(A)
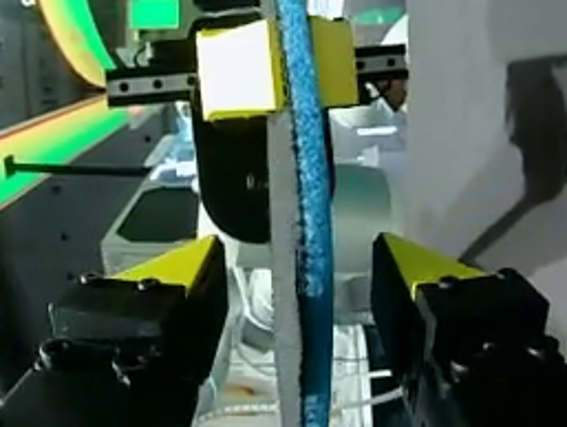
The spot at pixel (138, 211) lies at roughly 251.3 in from the camera.
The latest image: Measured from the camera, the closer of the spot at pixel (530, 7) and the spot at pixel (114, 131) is the spot at pixel (530, 7).
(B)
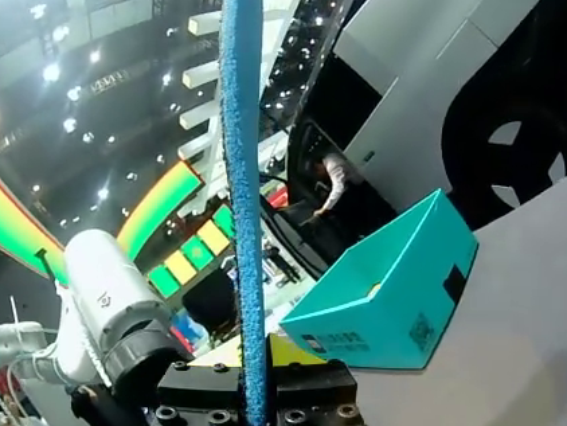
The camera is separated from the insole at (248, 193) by 2.8 in.
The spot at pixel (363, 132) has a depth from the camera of 83.2 in.
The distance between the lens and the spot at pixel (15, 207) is 157.8 in.
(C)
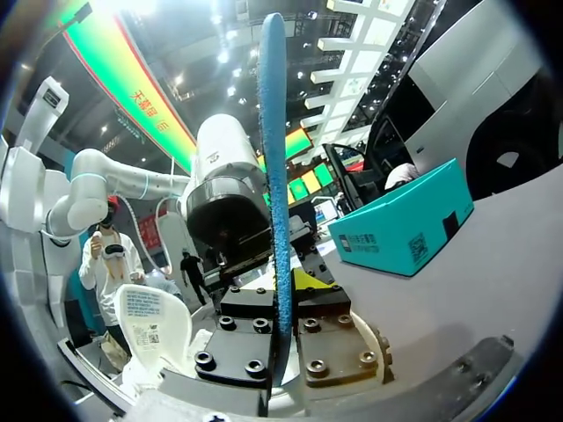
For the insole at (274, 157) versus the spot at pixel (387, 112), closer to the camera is the insole at (274, 157).
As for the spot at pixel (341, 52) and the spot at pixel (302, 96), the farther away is the spot at pixel (302, 96).
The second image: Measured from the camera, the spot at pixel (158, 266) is 267.9 in away.
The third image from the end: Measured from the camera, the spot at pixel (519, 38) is 18.4 in away.
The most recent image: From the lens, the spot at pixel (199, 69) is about 157.0 in away.
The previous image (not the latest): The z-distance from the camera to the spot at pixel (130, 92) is 199.8 in.
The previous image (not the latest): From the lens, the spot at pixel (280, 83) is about 306.0 in away.
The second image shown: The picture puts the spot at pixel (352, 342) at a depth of 16.4 in.
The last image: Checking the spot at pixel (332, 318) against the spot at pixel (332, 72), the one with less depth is the spot at pixel (332, 318).
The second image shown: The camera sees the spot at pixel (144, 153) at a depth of 254.5 in.
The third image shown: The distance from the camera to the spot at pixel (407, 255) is 10.2 in.
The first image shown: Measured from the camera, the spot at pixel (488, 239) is 24.1 in away.
